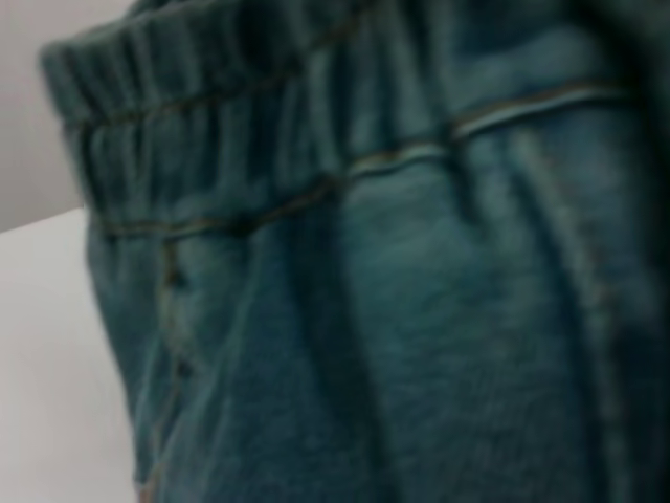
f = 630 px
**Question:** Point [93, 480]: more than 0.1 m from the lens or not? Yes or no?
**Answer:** yes

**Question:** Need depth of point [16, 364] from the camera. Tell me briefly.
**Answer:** Somewhere near 0.400 m.

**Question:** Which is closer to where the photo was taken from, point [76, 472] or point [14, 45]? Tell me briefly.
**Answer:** Point [76, 472] is in front.

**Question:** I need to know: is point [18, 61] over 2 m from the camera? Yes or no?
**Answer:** no

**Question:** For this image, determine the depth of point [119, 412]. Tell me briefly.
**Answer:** Roughly 0.357 m.

